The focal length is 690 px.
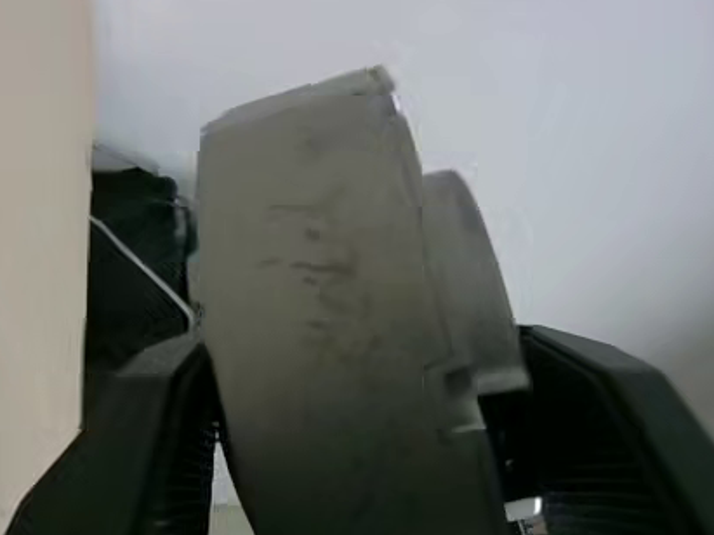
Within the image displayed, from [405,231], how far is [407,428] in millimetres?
22

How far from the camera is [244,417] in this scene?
0.245 ft

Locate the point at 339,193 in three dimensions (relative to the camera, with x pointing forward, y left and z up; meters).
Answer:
(0.084, 0.002, 0.009)

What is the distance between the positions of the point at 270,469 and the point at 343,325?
0.058 feet

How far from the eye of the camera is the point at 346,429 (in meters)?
0.07

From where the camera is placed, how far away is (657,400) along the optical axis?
72 millimetres

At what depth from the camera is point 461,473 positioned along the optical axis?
0.235 feet

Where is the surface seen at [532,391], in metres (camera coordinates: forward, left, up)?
(0.083, -0.021, -0.015)

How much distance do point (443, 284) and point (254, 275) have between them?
0.072ft

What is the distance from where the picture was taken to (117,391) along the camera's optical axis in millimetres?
74

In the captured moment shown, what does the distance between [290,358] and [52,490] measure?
2.8cm

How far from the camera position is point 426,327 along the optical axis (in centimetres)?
7.4

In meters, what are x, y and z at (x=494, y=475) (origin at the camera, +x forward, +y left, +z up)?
(0.072, -0.014, -0.022)

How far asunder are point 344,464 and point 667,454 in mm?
32

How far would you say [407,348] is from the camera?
0.242ft

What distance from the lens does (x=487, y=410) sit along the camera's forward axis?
0.267 ft

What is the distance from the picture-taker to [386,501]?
73mm
